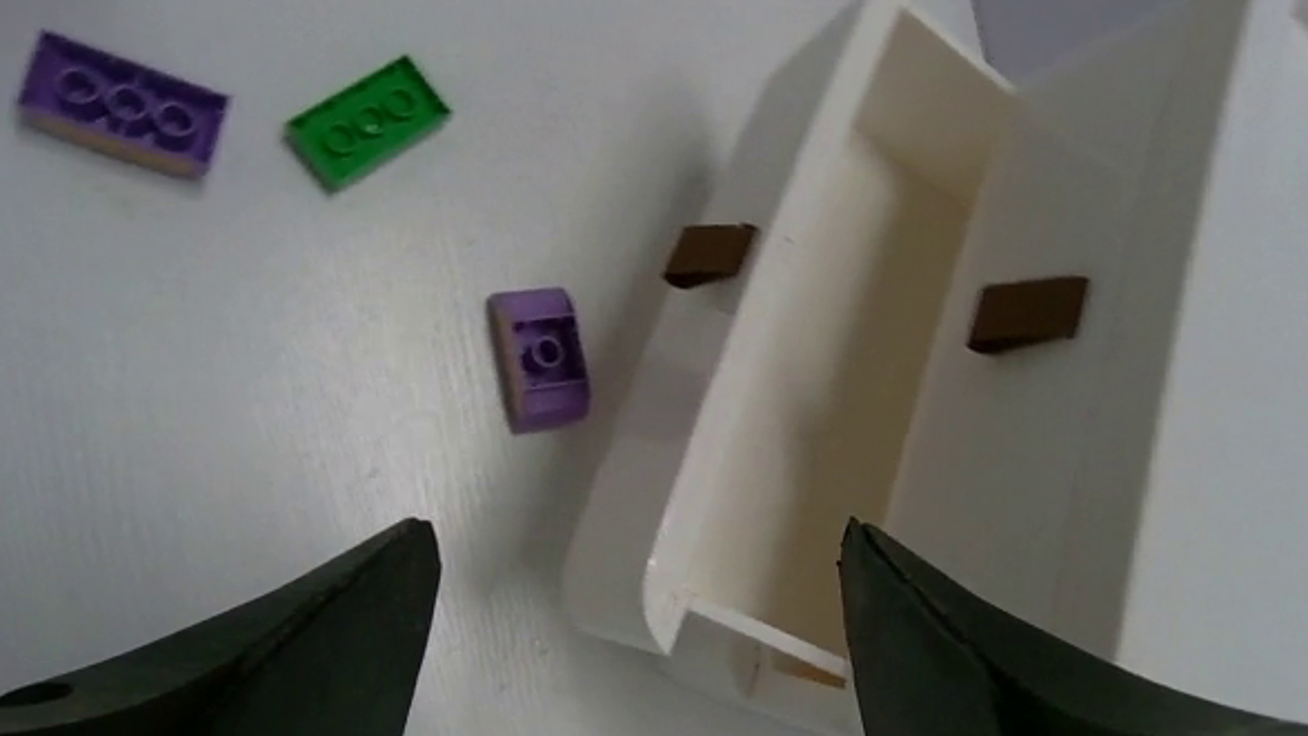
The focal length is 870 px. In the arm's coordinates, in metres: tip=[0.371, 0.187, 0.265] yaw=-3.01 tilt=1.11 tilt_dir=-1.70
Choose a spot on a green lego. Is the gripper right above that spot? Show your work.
Green lego: pixel (385, 112)
Spot straight below the gripper: (387, 566)
Offset right in the picture ≈ -0.014 m
Offset up in the picture ≈ 0.196 m
Picture right, in the arm's axes = (cos(yaw), sin(yaw)) = (cos(-3.01), sin(-3.01)) = (-0.991, -0.131)
Picture up, in the arm's axes = (-sin(yaw), cos(yaw)) = (0.131, -0.991)
Move = offset right × picture right + offset up × picture up = -0.014 × (-0.991, -0.131) + 0.196 × (0.131, -0.991) = (0.040, -0.192) m
Goal = tip + move = (0.371, 0.187) + (0.040, -0.192) = (0.411, -0.005) m
Length of the move = √(0.040² + (-0.192)²) = 0.196 m
Lined up (within 0.02 m)? 0.196 ≥ 0.02, so no
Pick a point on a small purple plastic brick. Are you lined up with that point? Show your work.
Small purple plastic brick: pixel (532, 321)
Spot straight below the gripper: (387, 566)
Offset right in the picture ≈ 0.053 m
Offset up in the picture ≈ 0.108 m
Picture right, in the arm's axes = (cos(yaw), sin(yaw)) = (cos(-3.01), sin(-3.01)) = (-0.991, -0.131)
Picture up, in the arm's axes = (-sin(yaw), cos(yaw)) = (0.131, -0.991)
Move = offset right × picture right + offset up × picture up = 0.053 × (-0.991, -0.131) + 0.108 × (0.131, -0.991) = (-0.038, -0.114) m
Goal = tip + move = (0.371, 0.187) + (-0.038, -0.114) = (0.333, 0.073) m
Length of the move = √((-0.038)² + (-0.114)²) = 0.120 m
Lined up (within 0.02 m)? 0.120 ≥ 0.02, so no
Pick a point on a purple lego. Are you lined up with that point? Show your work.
Purple lego: pixel (92, 98)
Spot straight below the gripper: (387, 566)
Offset right in the picture ≈ -0.119 m
Offset up in the picture ≈ 0.167 m
Picture right, in the arm's axes = (cos(yaw), sin(yaw)) = (cos(-3.01), sin(-3.01)) = (-0.991, -0.131)
Picture up, in the arm's axes = (-sin(yaw), cos(yaw)) = (0.131, -0.991)
Move = offset right × picture right + offset up × picture up = -0.119 × (-0.991, -0.131) + 0.167 × (0.131, -0.991) = (0.140, -0.150) m
Goal = tip + move = (0.371, 0.187) + (0.140, -0.150) = (0.511, 0.037) m
Length of the move = √(0.140² + (-0.150)²) = 0.205 m
Lined up (within 0.02 m)? 0.205 ≥ 0.02, so no
